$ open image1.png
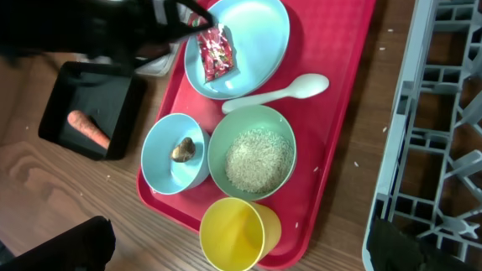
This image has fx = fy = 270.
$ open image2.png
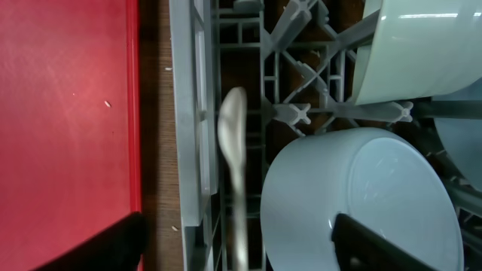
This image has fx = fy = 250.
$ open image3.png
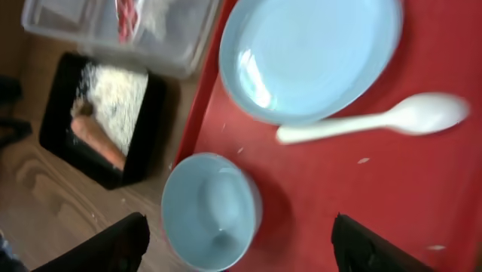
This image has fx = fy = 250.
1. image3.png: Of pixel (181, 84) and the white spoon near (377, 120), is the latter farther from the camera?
nope
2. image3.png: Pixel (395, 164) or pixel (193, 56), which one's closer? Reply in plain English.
Comparing how far pixel (193, 56) and pixel (395, 164) are from the camera, the nearer is pixel (395, 164).
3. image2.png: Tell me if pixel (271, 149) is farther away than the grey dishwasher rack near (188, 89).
yep
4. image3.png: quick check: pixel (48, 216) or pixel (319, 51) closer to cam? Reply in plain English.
In the depth comparison of pixel (48, 216) and pixel (319, 51), the closer one is pixel (319, 51).
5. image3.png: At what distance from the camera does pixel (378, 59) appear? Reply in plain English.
The depth of pixel (378, 59) is 0.221 meters.
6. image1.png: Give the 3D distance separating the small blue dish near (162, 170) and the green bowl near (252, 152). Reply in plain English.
A string stretched from the small blue dish near (162, 170) to the green bowl near (252, 152) would measure 0.158 meters.
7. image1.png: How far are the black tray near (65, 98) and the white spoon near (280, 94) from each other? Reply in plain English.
The distance separating the black tray near (65, 98) and the white spoon near (280, 94) is roughly 0.533 meters.
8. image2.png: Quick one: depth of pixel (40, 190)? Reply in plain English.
The distance between the lens and pixel (40, 190) is 0.222 meters.
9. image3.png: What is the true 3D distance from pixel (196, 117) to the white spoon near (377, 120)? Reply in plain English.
Between pixel (196, 117) and the white spoon near (377, 120), the distance is 0.206 meters.
